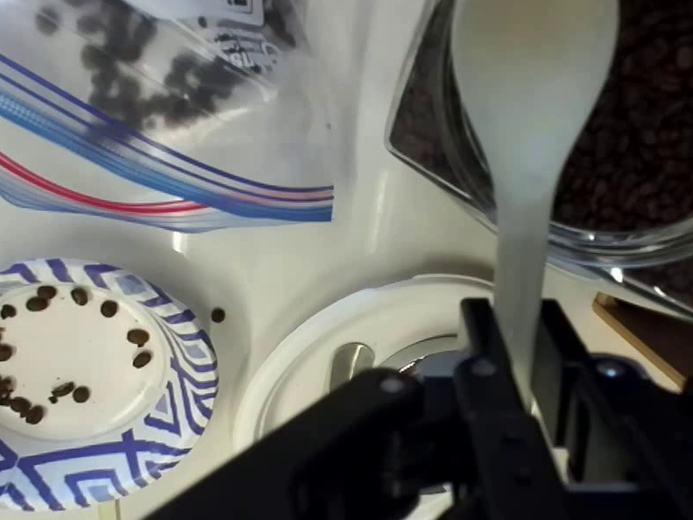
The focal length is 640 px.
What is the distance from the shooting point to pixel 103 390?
371mm

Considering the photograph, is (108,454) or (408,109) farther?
(108,454)

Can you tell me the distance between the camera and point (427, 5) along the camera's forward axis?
0.836 feet

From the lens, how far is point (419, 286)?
37.8 cm

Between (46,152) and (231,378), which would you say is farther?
(231,378)

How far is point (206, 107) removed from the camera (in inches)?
12.56

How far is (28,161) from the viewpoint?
9.45 inches

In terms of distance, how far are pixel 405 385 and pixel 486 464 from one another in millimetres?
31

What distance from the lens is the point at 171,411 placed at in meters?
0.37

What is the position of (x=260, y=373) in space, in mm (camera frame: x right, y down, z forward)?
(-49, 66, 375)

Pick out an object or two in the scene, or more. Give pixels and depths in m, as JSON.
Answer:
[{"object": "white spoon", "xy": [537, 58], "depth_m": 0.161}]

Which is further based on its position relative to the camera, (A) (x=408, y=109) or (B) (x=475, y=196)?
(A) (x=408, y=109)

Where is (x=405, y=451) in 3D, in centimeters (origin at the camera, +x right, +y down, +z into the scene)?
(1.1, 3.6, 11.8)

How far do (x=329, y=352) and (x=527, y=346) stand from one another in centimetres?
25.2

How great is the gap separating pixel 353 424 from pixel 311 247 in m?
0.27

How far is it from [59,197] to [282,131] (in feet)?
0.36

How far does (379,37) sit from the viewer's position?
12.92 inches

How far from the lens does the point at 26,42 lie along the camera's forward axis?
220 mm
